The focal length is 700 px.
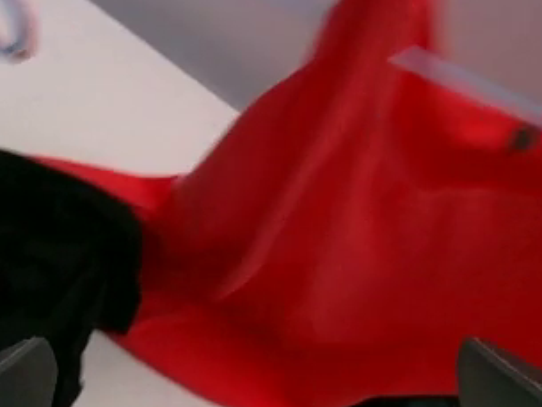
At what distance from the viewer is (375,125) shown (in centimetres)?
36.7

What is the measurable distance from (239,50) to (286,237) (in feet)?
1.577

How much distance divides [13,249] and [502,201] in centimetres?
38.6

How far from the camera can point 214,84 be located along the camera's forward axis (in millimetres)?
938

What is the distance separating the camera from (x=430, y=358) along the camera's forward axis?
50.4cm

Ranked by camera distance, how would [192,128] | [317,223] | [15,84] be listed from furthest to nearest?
1. [192,128]
2. [15,84]
3. [317,223]

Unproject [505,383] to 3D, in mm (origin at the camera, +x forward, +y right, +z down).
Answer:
(120, 41, 31)

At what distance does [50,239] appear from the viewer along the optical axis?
58.4 cm

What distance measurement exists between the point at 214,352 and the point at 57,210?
0.609 feet

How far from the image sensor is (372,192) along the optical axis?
40.8 centimetres

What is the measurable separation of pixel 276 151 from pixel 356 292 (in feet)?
0.398

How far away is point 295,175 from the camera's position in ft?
1.354

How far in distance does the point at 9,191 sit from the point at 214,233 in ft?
0.606

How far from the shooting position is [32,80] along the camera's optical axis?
74.6cm

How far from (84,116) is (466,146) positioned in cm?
48.3

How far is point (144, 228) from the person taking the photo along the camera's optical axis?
0.623m

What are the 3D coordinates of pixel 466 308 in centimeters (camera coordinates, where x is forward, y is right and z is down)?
(46.1, 13.0, 7.0)

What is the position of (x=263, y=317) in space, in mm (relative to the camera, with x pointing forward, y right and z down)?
(577, -6, 95)

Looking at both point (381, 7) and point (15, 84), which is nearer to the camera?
point (381, 7)

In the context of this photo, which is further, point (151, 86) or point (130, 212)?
point (151, 86)

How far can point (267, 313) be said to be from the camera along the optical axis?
56.6 centimetres

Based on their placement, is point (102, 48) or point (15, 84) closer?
point (15, 84)

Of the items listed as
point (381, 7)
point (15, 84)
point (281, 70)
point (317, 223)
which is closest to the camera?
point (381, 7)
